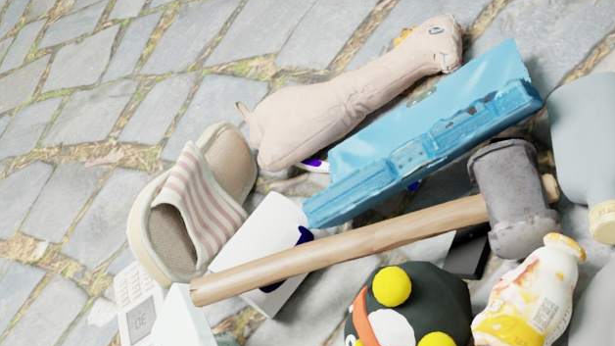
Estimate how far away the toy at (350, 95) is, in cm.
99.1
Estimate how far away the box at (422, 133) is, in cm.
84.7
